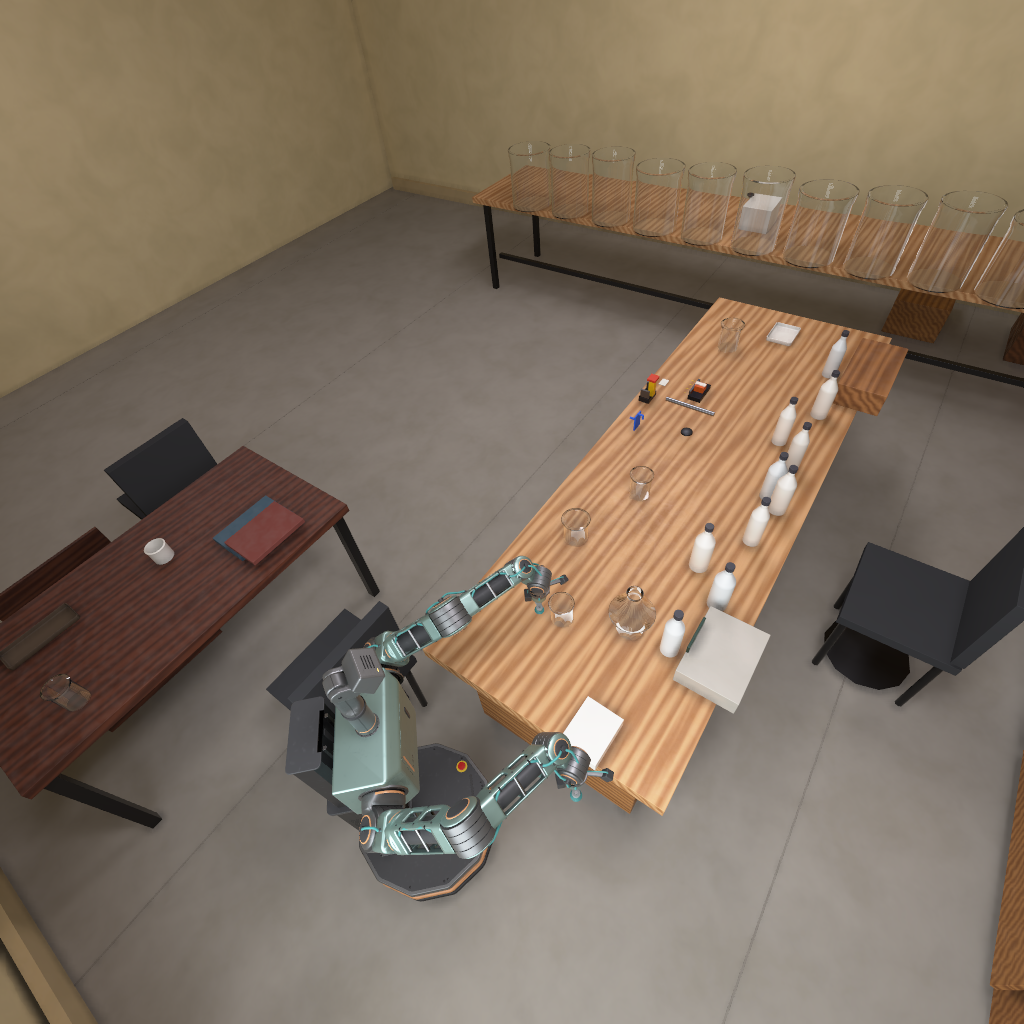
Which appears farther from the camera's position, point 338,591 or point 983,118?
point 983,118

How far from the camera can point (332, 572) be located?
11.350 feet

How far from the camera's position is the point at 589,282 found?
549.4 cm

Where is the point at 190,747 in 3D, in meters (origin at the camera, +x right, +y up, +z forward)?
(-1.636, -1.198, 2.822)

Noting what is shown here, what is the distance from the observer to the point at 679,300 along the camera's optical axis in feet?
14.926

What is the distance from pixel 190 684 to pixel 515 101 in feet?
20.588

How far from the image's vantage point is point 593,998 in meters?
2.073

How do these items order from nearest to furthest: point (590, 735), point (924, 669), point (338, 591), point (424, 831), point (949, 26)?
point (424, 831) < point (590, 735) < point (924, 669) < point (338, 591) < point (949, 26)

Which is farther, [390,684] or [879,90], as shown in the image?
[879,90]

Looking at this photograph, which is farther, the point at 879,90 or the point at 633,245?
the point at 633,245

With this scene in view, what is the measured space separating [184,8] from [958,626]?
24.663 ft

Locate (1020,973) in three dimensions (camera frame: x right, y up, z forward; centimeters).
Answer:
(161.8, -146.9, 176.5)

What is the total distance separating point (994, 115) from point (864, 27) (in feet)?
3.674

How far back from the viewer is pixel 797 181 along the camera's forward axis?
488.8 centimetres

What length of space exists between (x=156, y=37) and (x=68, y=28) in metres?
0.707

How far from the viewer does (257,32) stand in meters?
5.587

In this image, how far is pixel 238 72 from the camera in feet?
18.340

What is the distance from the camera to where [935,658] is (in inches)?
89.15

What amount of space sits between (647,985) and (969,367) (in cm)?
404.2

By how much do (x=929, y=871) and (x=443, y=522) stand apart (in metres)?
2.904

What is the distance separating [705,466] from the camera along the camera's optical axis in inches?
102.77

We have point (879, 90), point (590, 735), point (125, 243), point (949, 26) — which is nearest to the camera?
point (590, 735)

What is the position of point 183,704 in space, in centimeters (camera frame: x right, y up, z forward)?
(-176.3, -103.3, 297.6)
